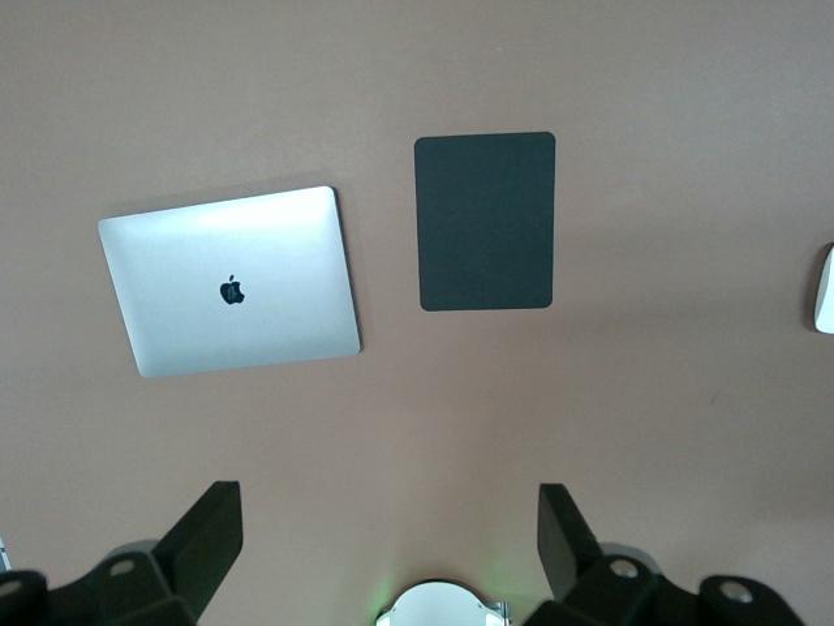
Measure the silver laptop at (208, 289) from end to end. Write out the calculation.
True size: about 30.7 cm
Edges: (119, 303), (347, 269)
Apparent size = sqrt((347 - 119)^2 + (303 - 269)^2) = 231 px
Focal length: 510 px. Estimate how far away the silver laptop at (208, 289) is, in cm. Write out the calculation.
Distance = focal length * true size / apparent size = 510 * 30.7 / 231 = 67.8 cm
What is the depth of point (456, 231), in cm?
61.3
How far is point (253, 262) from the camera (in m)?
0.627
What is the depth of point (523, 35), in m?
0.559
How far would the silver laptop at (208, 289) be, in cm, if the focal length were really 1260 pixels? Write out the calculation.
Distance = focal length * true size / apparent size = 1260 * 30.7 / 231 = 167.5 cm
